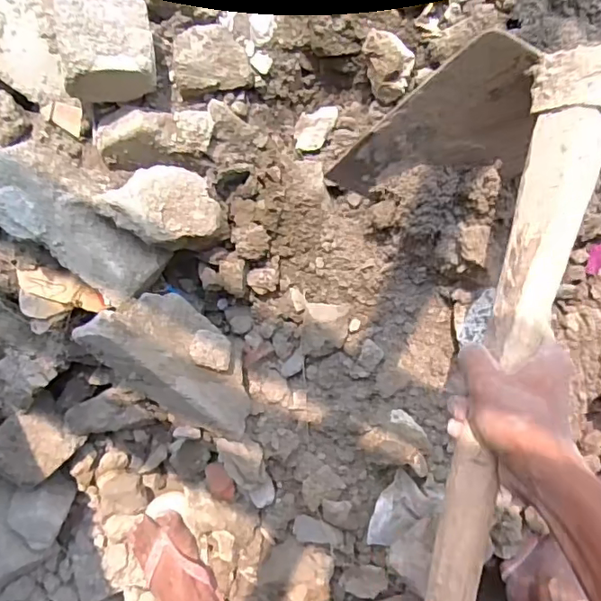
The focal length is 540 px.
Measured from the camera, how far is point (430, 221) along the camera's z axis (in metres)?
0.592

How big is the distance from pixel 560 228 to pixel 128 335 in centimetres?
42.4

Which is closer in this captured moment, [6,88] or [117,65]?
[117,65]

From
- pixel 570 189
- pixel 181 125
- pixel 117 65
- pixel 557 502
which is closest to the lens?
pixel 557 502

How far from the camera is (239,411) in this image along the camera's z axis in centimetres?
66.1

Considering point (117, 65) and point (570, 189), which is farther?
point (117, 65)

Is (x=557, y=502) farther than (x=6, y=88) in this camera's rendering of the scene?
No

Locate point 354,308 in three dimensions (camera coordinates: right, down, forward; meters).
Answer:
(0.069, 0.010, 0.695)

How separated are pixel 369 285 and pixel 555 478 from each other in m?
0.375

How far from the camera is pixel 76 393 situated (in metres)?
0.763

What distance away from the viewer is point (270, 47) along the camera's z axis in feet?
2.041

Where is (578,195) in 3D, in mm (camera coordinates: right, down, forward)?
(211, -80, 406)

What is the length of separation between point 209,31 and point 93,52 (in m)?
0.134

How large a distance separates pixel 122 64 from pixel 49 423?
0.500 m

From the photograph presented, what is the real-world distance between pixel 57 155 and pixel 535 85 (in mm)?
517

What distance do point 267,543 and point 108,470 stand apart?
0.865 ft

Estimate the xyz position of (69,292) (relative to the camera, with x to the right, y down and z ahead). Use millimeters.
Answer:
(-280, -9, 649)

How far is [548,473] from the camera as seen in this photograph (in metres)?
0.336

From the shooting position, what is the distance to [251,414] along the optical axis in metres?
0.698

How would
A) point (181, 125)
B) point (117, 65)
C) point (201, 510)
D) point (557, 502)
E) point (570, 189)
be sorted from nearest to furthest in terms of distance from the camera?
point (557, 502) → point (570, 189) → point (117, 65) → point (181, 125) → point (201, 510)

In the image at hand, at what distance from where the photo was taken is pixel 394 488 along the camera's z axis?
683 millimetres

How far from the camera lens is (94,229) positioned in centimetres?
59.9

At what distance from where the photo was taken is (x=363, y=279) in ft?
2.213
